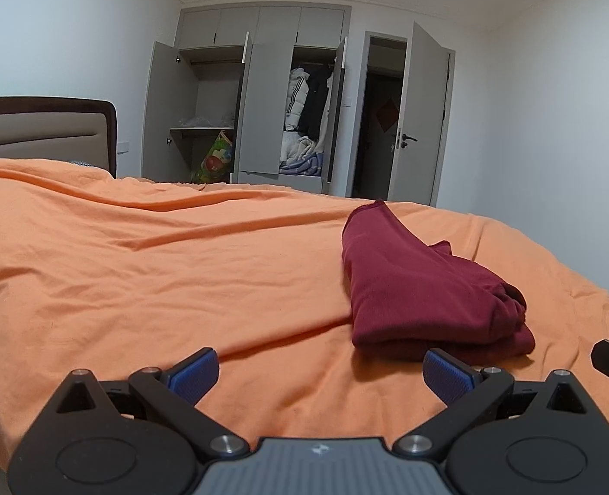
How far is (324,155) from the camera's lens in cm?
292.2

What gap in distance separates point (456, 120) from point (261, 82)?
1.894 meters

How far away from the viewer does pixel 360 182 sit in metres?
4.121

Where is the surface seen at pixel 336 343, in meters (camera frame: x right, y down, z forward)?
(0.029, 0.088, 0.286)

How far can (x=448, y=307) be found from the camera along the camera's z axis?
0.269 metres

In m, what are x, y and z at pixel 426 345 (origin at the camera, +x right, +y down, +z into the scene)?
(0.111, 0.088, 0.268)

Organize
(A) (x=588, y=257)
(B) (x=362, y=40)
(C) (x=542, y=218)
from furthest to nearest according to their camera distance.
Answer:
1. (B) (x=362, y=40)
2. (C) (x=542, y=218)
3. (A) (x=588, y=257)

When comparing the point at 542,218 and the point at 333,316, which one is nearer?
the point at 333,316

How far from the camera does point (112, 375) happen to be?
20.5 cm

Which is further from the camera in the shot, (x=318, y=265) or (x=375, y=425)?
(x=318, y=265)

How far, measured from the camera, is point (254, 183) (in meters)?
3.049

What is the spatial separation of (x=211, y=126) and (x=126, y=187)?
2.552 meters

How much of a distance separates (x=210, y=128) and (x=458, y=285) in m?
3.220

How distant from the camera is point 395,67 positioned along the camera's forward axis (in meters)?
2.941

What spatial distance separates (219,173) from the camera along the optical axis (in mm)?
3127

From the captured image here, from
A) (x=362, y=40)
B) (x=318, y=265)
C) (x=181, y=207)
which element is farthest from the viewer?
(x=362, y=40)

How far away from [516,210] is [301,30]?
246.8 cm

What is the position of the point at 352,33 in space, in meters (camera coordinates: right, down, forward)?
(0.429, -2.049, 2.535)

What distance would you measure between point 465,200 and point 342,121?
4.723ft

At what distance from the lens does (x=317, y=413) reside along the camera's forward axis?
20.6 centimetres

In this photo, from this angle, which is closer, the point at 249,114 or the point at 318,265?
the point at 318,265

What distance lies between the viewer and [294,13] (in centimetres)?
248.8

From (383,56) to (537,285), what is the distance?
3150 mm
